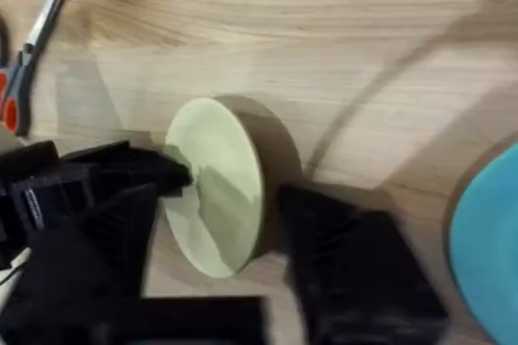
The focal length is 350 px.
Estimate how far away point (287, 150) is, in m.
0.212
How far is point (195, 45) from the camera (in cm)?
24.5
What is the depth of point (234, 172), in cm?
21.0
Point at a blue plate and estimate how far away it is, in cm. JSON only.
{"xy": [482, 239], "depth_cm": 15.3}
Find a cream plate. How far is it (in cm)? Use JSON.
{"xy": [214, 216], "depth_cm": 22.9}
